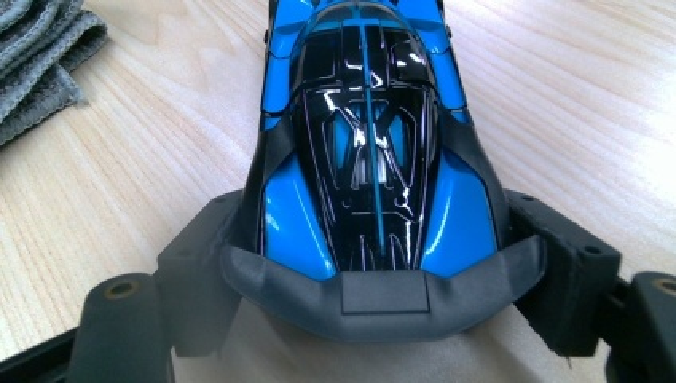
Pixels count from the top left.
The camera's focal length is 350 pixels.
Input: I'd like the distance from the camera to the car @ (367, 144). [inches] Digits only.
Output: 3.0
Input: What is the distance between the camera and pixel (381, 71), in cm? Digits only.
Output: 9.1
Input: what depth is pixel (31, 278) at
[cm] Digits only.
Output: 10.3
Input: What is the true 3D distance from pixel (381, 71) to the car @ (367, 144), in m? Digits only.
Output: 0.025
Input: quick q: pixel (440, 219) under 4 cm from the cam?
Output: No
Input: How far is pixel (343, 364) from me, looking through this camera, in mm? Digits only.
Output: 90
